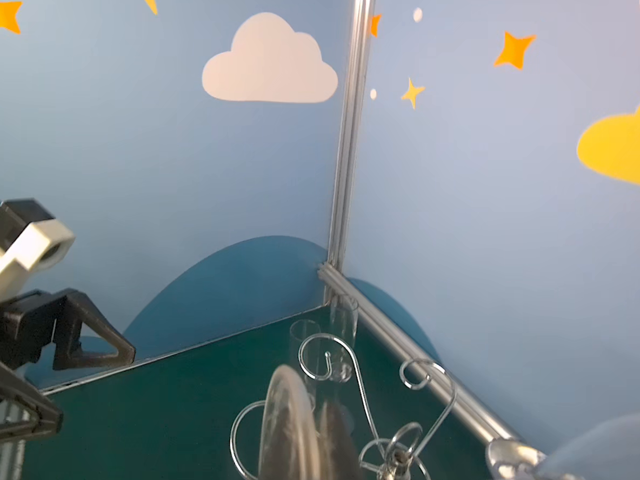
Does the point at 525,317 lie farther from the camera than the point at 391,307? Answer yes or no. Answer: No.
depth check: the point at 321,293 beyond the point at 168,415? Answer yes or no. Answer: Yes.
Give me the depth of the point at 594,140. In centimeters, please. A rough figure will do. Number only. Answer: 47
From the camera, how far is the point at 217,33? In centimeters, please. A rough figure will do. Number only. Answer: 66
Give the depth of the point at 280,419 relative to the camera. In centimeters, please. A rough figure will do. Number only. Answer: 9
What's the spatial distance between the point at 391,307 and the point at 217,33? In centimeters, please. A rough figure will do. Number only. Answer: 66
